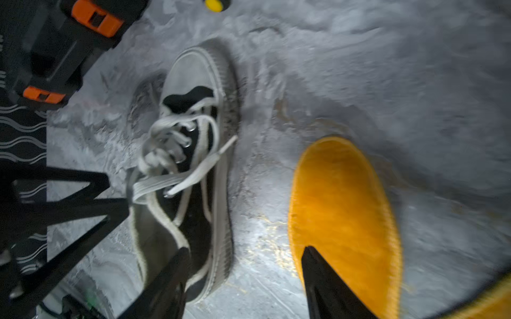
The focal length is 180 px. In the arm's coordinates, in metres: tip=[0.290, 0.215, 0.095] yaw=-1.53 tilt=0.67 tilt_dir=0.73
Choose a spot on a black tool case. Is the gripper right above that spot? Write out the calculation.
Black tool case: pixel (62, 28)
Spot straight below the gripper: (287, 217)
Error right in the image ≈ -0.304 m
Error up in the image ≈ 0.225 m
Image right, in the arm's axes = (cos(yaw), sin(yaw)) = (cos(-1.53), sin(-1.53)) = (0.041, -0.999)
Image up, in the arm's axes = (-sin(yaw), cos(yaw)) = (0.999, 0.041)
Move = error right × image right + error up × image up = -0.304 × (0.041, -0.999) + 0.225 × (0.999, 0.041) = (0.212, 0.313) m
Goal = tip + move = (0.290, 0.215) + (0.212, 0.313) = (0.502, 0.528) m
Length of the move = √(0.212² + 0.313²) = 0.378 m
Lined up (within 0.02 m)? 0.378 ≥ 0.02, so no
